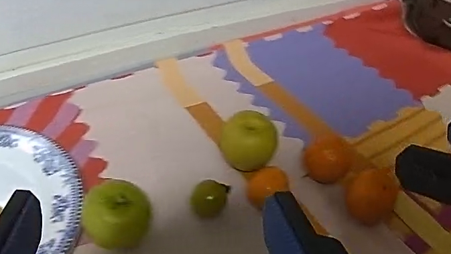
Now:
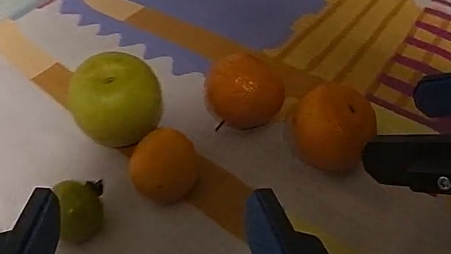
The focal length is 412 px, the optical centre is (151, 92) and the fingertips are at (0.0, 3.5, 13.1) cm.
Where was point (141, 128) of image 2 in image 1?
[260, 163]
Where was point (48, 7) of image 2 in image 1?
[204, 58]
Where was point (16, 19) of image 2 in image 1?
[179, 59]
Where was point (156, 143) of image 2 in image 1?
[267, 174]
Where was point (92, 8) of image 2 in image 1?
[236, 69]
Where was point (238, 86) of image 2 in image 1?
[325, 155]
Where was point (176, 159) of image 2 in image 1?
[279, 186]
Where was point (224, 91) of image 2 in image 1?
[314, 156]
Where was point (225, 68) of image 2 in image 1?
[320, 142]
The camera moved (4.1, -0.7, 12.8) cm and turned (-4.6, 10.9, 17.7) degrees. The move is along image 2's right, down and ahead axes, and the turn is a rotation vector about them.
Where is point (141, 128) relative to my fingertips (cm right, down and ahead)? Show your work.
Match in image 1: (260, 163)
Lens distortion: too large to triangulate
Estimated depth ≈ 20.6 cm
Right of the camera = (x - centre x) × depth / focal length = (141 - 151) × 20.6 / 412 = -0.5 cm
Down from the camera = (y - centre y) × depth / focal length = (128 - 92) × 20.6 / 412 = 1.8 cm
From the fingertips = (right, down, depth) - fingertips = (-0.5, 1.8, 20.6) - (0.0, 3.5, 13.1) = (-0.5, -1.7, 7.5) cm
If I closed now, would that point be between the fingertips? no
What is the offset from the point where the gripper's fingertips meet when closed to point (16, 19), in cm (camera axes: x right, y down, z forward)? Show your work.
Match in image 1: (179, 59)
Lens distortion: too large to triangulate
Estimated depth ≈ 33.5 cm
Right of the camera ≈ -11.6 cm
Down from the camera ≈ -6.3 cm
From the fingertips = (right, down, depth) - fingertips = (-11.6, -6.3, 33.5) - (0.0, 3.5, 13.1) = (-11.6, -9.8, 20.4) cm
If I closed now, would that point be between the fingertips? no
